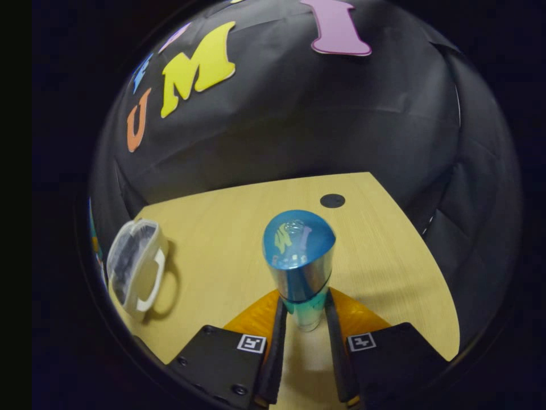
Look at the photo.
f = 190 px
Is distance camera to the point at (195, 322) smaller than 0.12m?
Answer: no
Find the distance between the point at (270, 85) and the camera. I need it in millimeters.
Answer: 386mm
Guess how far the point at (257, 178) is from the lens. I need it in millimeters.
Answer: 581mm
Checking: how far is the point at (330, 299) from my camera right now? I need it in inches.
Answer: 4.3in
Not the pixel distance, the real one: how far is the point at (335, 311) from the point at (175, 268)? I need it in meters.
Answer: 0.341m
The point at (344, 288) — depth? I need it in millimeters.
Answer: 202mm
